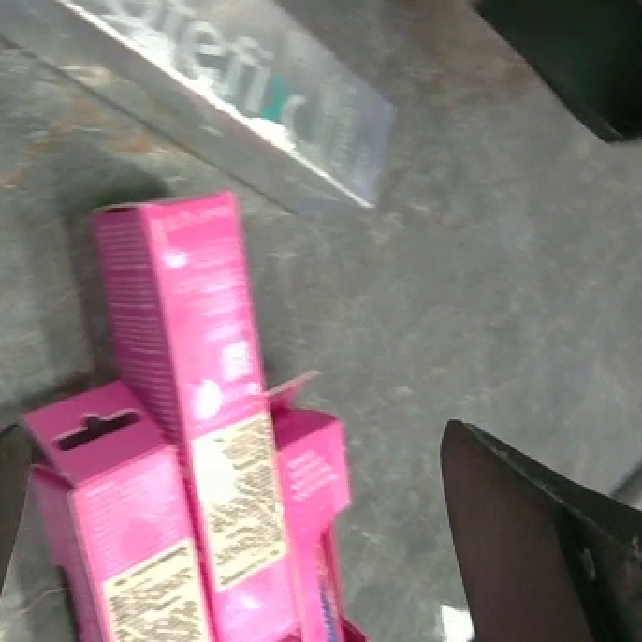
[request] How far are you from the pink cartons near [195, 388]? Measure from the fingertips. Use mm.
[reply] 82
